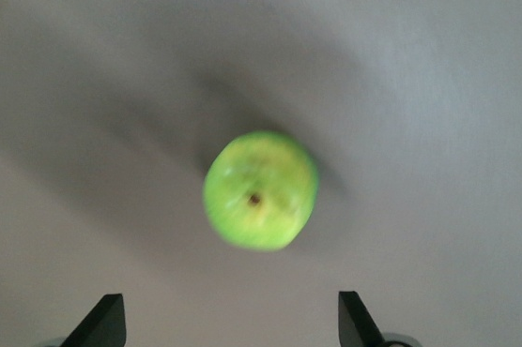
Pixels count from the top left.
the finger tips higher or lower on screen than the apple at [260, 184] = lower
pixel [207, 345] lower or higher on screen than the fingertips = lower
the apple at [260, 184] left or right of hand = right
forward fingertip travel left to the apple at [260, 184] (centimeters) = 6
